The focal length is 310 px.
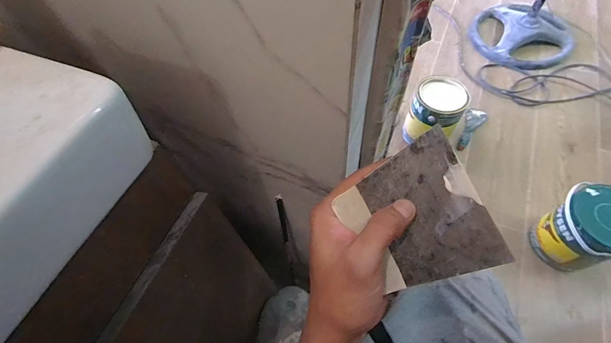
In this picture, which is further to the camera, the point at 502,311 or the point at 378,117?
the point at 502,311

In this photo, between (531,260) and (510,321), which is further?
(531,260)

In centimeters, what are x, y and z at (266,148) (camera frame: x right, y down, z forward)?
(-4.7, -2.8, 37.9)

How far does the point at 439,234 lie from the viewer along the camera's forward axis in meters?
0.235

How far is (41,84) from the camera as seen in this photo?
0.630 feet

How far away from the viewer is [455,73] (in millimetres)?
1309

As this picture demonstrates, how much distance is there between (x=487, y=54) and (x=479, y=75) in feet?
0.394

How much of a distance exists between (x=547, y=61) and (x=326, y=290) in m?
1.553

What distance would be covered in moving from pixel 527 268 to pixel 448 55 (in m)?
0.896

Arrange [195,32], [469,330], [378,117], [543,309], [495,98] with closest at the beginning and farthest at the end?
[195,32] → [378,117] → [469,330] → [543,309] → [495,98]

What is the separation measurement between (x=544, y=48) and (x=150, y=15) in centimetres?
164.8

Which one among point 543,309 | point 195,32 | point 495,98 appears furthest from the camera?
point 495,98

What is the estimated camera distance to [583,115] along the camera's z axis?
1.150 metres

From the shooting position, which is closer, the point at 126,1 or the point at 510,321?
the point at 126,1

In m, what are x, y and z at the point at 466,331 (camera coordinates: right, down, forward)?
(0.271, 0.270, 0.529)

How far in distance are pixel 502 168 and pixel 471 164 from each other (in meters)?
0.101

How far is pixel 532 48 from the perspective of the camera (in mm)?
1367

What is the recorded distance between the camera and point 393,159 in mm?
242

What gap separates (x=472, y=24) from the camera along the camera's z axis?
1427 millimetres

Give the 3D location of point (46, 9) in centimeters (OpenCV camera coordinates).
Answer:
(-25.6, -16.1, 31.2)

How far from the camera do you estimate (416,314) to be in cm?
58.3

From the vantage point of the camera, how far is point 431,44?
1.361 meters

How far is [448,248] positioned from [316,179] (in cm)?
18.7
